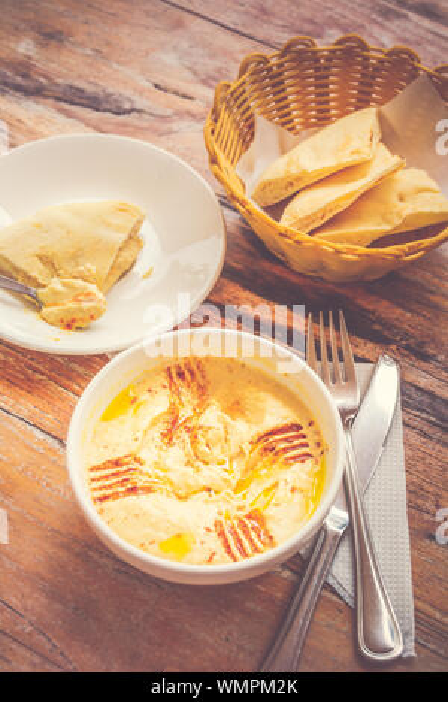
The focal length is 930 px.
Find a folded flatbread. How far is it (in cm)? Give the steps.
Position in the image: (320, 156)
Opposite edges: (253, 197), (378, 120)
Size in pixels = sqrt((378 - 253)**2 + (197 - 120)**2) = 147 px
Actual size ~ 9.0 cm
Distance = focal length * actual size / size in pixels = 930 * 9.0 / 147 = 56.9 cm
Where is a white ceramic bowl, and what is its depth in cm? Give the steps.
Position in the image: (205, 345)
Opposite edges: (70, 471), (336, 411)
Size in pixels = sqrt((336 - 70)**2 + (471 - 411)**2) = 273 px
Actual size ~ 13.6 cm
Distance = focal length * actual size / size in pixels = 930 * 13.6 / 273 = 46.3 cm
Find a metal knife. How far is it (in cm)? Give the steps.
Position in the image: (339, 516)
Opposite edges: (280, 671), (393, 360)
Size in pixels = sqrt((393 - 280)**2 + (671 - 360)**2) = 331 px
Actual size ~ 16.8 cm
Distance = focal length * actual size / size in pixels = 930 * 16.8 / 331 = 47.2 cm
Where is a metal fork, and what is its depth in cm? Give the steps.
Position in the image: (333, 530)
Opposite edges: (342, 315), (369, 659)
Size in pixels = sqrt((369 - 342)**2 + (659 - 315)**2) = 345 px
Actual size ~ 16.7 cm
Distance = focal length * actual size / size in pixels = 930 * 16.7 / 345 = 45.0 cm
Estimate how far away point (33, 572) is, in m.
0.47
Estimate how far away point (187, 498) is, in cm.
44.4
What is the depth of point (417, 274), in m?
0.59
